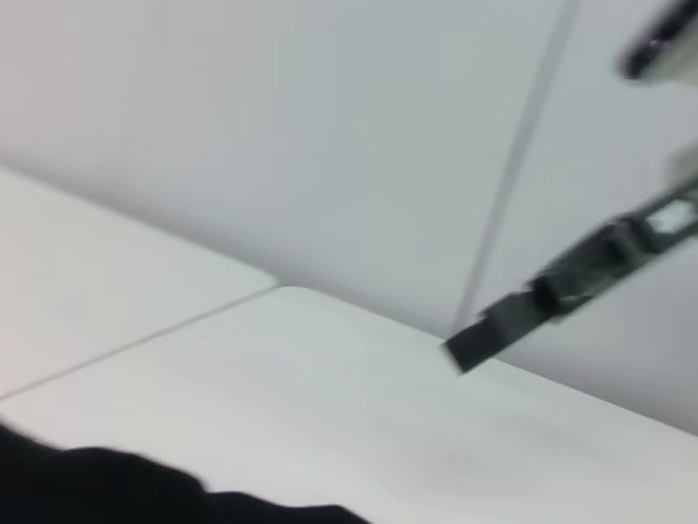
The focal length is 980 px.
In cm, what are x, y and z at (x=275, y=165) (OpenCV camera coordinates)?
(-6.8, -8.9, 90.3)

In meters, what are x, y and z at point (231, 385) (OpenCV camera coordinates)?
(-0.077, 0.081, 0.652)

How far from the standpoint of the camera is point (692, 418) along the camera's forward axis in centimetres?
81.3

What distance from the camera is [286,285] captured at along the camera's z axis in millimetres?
907

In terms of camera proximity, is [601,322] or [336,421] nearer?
[336,421]

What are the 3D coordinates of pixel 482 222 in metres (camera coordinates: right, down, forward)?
(0.115, -0.034, 0.844)

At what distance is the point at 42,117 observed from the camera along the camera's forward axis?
0.978 m

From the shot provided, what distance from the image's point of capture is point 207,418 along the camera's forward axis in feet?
1.956

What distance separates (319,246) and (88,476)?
446mm

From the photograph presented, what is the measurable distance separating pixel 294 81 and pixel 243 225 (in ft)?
0.477

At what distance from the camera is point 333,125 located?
2.869 ft

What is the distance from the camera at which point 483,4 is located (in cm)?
80.6

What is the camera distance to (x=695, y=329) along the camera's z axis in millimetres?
800

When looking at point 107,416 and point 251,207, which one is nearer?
point 107,416

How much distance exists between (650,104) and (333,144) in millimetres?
273

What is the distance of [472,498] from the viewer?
59.0 centimetres

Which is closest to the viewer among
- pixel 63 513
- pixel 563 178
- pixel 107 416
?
pixel 63 513

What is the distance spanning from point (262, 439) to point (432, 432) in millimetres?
132

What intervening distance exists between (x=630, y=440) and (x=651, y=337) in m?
0.100

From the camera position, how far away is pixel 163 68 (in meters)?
0.923

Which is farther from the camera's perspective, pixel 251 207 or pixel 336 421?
pixel 251 207

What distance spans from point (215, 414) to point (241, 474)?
6.9 cm

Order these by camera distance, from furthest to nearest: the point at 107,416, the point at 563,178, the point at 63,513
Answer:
the point at 563,178, the point at 107,416, the point at 63,513
